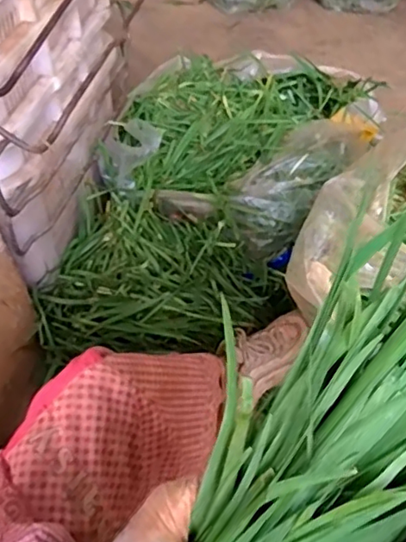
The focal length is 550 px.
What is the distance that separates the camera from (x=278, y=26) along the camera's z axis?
1.537m

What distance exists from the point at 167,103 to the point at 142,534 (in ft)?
2.850

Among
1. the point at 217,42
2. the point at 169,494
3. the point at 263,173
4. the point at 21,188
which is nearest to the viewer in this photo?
the point at 169,494

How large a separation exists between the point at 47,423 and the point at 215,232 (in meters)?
0.467

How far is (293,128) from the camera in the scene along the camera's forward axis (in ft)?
3.163

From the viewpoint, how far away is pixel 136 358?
0.610m

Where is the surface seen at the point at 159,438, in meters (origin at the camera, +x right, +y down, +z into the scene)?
(-0.042, 0.165, 0.572)

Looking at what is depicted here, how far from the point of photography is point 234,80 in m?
1.041

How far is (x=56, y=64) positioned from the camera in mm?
799

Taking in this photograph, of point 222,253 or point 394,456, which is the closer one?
point 394,456

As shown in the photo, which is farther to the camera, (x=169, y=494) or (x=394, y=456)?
(x=169, y=494)

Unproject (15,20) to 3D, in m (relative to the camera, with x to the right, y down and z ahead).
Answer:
(-0.235, -0.317, 0.705)

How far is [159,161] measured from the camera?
3.362ft

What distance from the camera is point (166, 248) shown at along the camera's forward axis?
946mm

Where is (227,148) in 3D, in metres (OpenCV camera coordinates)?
(0.046, -0.223, 0.997)

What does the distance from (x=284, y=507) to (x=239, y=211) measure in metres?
0.681

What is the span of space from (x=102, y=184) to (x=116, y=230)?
104 mm

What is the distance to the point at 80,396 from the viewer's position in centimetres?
51.0

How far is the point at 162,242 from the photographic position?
0.949 metres

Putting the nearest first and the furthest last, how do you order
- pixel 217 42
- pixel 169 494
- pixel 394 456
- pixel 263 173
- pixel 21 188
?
pixel 394 456, pixel 169 494, pixel 21 188, pixel 263 173, pixel 217 42

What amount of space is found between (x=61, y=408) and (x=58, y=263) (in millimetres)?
493

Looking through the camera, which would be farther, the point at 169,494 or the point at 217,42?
the point at 217,42

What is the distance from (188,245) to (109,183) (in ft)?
0.627
